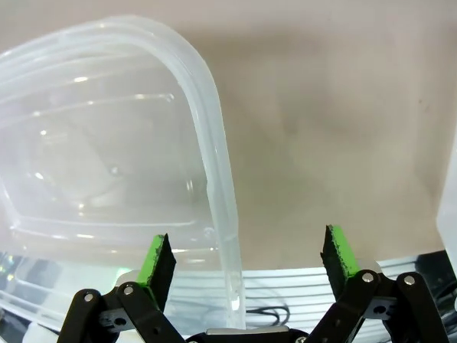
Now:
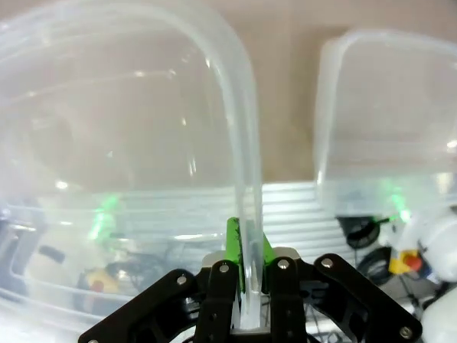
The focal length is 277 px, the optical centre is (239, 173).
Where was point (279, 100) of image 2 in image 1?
[407, 136]
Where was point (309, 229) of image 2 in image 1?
hidden
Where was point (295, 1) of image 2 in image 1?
out of view
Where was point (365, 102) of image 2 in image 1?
out of view
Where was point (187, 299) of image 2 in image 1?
on the gripper
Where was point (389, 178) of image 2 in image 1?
out of view
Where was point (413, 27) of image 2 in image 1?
out of view
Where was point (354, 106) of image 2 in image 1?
out of view
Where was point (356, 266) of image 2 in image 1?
hidden
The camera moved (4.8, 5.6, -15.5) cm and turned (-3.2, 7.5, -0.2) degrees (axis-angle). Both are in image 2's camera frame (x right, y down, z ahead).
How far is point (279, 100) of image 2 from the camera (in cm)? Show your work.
Same point in image 1: (407, 136)
Lens distortion: too large to triangulate
Depth ≈ 34.2 cm
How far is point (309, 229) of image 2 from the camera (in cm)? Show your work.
Same point in image 1: hidden, so can't triangulate
Depth ≈ 65.1 cm
